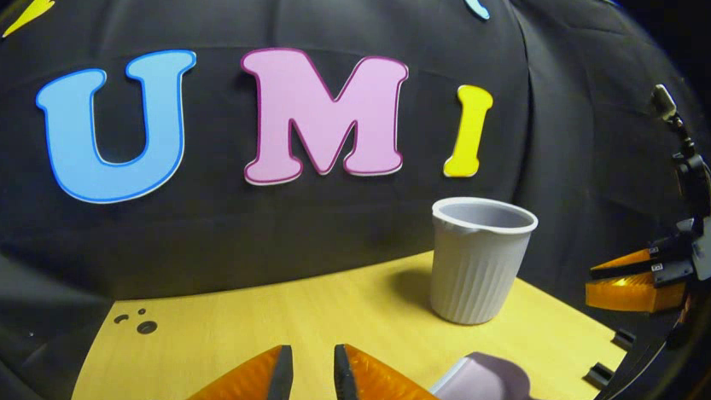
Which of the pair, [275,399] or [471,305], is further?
[471,305]

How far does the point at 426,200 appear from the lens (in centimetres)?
68.0

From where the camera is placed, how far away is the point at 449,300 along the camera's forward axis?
1.583 ft

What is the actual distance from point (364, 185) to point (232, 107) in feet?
1.051

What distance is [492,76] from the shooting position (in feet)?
2.065

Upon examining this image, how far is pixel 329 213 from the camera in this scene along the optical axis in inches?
22.59

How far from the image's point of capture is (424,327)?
48.0 cm

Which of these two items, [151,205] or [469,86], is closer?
[151,205]

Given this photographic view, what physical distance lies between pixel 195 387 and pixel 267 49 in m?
0.662

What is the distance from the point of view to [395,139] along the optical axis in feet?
1.895

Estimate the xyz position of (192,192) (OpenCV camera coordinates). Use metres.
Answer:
(-0.288, -0.021, 0.425)

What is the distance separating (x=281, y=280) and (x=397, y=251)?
12.59 inches

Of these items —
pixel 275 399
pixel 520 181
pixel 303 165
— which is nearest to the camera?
pixel 275 399

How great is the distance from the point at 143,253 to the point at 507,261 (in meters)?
0.699

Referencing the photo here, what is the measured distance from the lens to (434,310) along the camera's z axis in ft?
1.750

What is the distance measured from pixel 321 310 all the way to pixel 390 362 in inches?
8.13

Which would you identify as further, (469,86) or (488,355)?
(469,86)

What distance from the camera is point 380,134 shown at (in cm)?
55.4

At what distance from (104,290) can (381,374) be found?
2.142 ft

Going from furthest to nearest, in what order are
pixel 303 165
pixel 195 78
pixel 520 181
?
pixel 520 181
pixel 303 165
pixel 195 78

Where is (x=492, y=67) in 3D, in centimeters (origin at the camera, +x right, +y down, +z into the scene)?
(40.3, -42.6, 61.6)

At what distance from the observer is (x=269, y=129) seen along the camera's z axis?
447 millimetres

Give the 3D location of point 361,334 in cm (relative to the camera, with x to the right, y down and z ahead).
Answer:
(2.0, 28.8, 46.2)
